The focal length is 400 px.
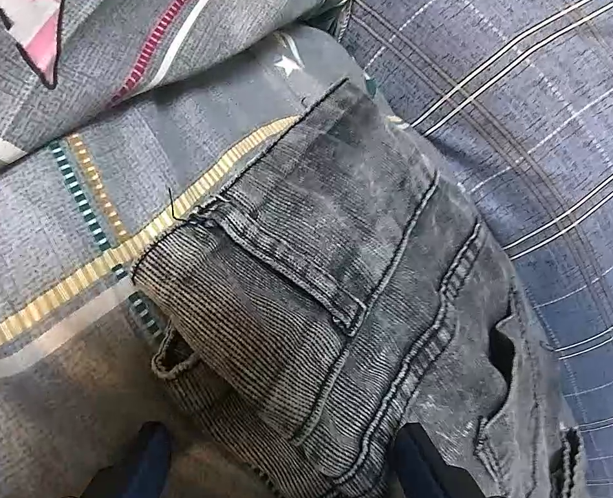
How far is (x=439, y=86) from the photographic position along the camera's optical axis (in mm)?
325

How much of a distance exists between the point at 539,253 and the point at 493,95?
16.3 centimetres

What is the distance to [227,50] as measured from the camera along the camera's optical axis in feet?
0.69

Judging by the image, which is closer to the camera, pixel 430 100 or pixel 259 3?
pixel 259 3

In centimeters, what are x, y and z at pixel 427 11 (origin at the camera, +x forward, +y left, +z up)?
(29.7, -10.8, 21.7)

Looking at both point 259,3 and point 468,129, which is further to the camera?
point 468,129

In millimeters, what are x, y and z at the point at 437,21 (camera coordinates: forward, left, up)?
(299, -116, 208)

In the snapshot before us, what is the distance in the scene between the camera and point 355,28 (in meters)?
0.33

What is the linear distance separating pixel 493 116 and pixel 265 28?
21.3 cm

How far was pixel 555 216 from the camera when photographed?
335 millimetres

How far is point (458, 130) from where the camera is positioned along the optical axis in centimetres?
33.6

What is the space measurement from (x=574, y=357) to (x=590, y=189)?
8.31 inches

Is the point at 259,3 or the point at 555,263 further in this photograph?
the point at 555,263

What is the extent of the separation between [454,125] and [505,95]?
59 millimetres

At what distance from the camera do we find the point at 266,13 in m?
0.22

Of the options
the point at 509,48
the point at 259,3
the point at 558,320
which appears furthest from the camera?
the point at 558,320

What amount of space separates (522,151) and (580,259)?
0.13 m

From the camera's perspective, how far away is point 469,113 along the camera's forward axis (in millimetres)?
326

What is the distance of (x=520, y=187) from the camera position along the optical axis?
33.7 cm

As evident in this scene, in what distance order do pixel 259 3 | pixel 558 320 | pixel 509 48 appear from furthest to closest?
1. pixel 558 320
2. pixel 509 48
3. pixel 259 3

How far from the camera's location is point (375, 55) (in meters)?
0.33

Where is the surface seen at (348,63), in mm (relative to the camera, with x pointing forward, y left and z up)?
(328, -39, 168)

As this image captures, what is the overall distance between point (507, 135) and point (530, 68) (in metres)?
0.07
